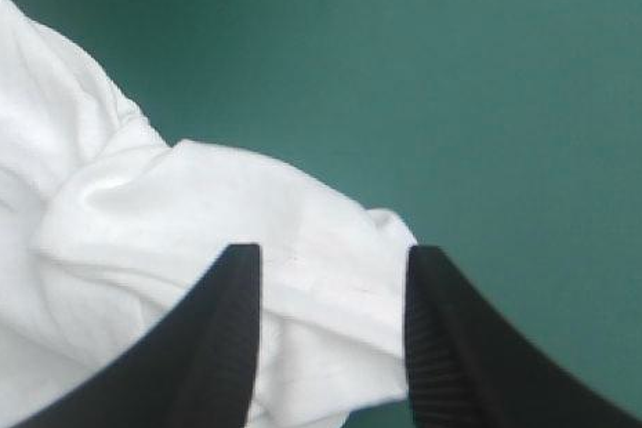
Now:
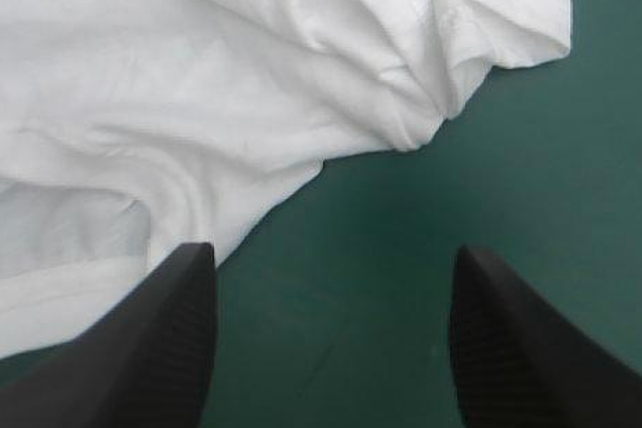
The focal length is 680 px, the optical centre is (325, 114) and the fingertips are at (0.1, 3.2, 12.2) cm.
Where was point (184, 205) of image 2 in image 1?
out of view
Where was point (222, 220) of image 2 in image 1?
out of view
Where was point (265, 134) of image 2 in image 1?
out of view
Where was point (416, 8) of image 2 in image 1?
[271, 349]
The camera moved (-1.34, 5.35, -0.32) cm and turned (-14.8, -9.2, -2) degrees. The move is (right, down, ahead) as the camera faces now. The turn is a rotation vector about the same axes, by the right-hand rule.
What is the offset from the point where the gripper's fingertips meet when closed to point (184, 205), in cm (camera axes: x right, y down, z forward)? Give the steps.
In image 1: out of view, so can't triangulate
Depth by eye ≈ 25.3 cm
Right of the camera = (x - centre x) · depth / focal length = (184 - 325) · 25.3 / 680 = -5.2 cm
Down from the camera = (y - centre y) · depth / focal length = (205 - 114) · 25.3 / 680 = 3.4 cm
Offset = (right, down, depth) - fingertips = (-5.2, 3.4, 25.3) - (0.1, 3.2, 12.2) = (-5.3, 0.2, 13.1) cm
Would the fingertips close on that exact spot? no
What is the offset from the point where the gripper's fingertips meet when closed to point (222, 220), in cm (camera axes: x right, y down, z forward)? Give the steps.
In image 1: out of view, so can't triangulate
Depth by eye ≈ 25.0 cm
Right of the camera = (x - centre x) · depth / focal length = (222 - 325) · 25.0 / 680 = -3.8 cm
Down from the camera = (y - centre y) · depth / focal length = (220 - 114) · 25.0 / 680 = 3.9 cm
Offset = (right, down, depth) - fingertips = (-3.8, 3.9, 25.0) - (0.1, 3.2, 12.2) = (-3.9, 0.7, 12.8) cm
Would the fingertips close on that exact spot? no
